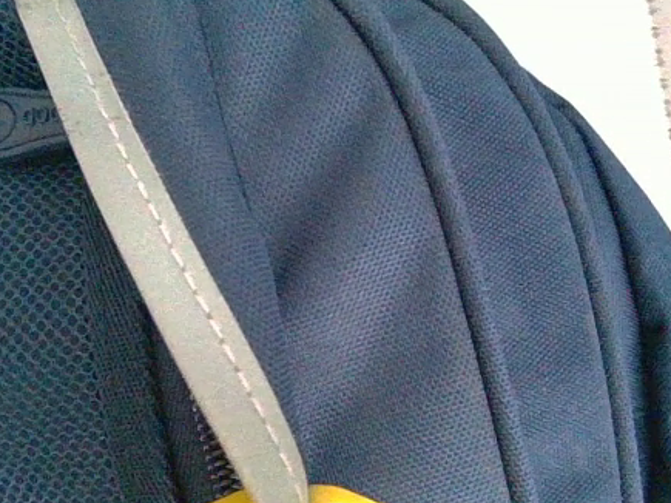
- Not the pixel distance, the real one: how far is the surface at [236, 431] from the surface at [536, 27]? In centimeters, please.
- They're about 57 centimeters apart.
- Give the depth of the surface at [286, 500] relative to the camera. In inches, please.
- About 3 inches.
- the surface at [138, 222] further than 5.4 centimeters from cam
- yes
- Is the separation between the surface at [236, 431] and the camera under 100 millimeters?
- yes
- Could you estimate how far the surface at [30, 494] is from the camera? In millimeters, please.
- It's 90 millimeters away.
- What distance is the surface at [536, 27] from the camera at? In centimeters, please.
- Roughly 56 centimeters.
